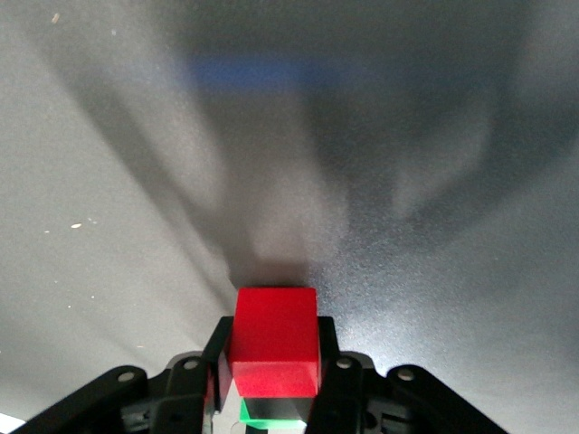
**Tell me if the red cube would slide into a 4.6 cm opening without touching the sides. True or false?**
true

